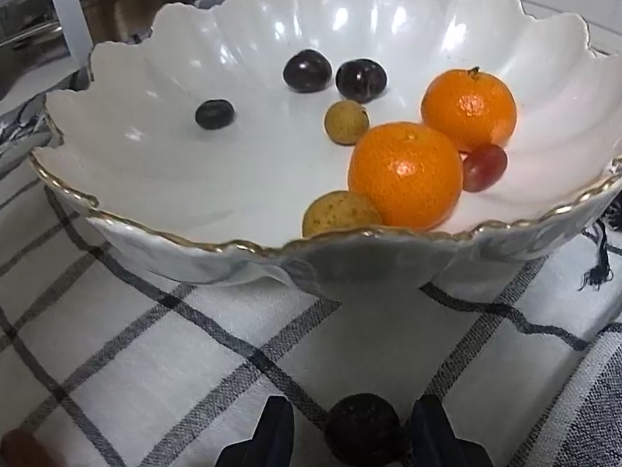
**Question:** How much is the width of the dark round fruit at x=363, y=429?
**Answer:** Around 2.2 centimetres, I'd say.

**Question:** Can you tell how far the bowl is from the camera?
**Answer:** About 18.3 centimetres from the camera.

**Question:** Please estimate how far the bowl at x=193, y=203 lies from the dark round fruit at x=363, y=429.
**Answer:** About 12.7 centimetres.

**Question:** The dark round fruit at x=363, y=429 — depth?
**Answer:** 11.9 centimetres from the camera.

